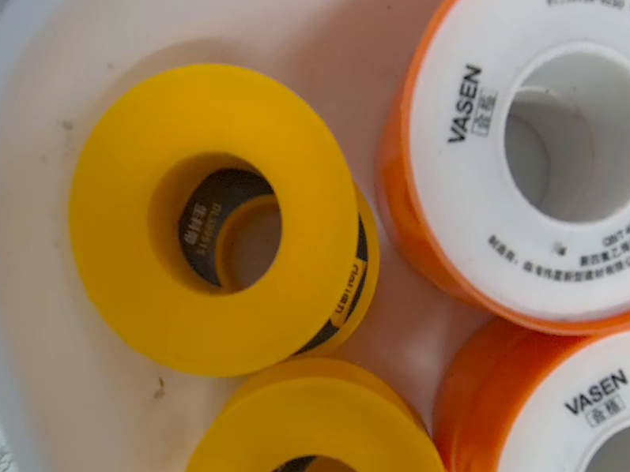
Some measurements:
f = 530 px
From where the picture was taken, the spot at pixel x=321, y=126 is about 11.0 cm away.
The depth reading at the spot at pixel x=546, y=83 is 12.2 cm.
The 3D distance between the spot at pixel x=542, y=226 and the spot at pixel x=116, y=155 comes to 8.5 cm.
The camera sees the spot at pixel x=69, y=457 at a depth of 10.0 cm.
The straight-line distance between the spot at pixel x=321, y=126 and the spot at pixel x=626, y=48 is 6.1 cm.
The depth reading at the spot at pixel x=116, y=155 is 11.0 cm.
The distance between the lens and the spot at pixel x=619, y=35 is 10.5 cm.
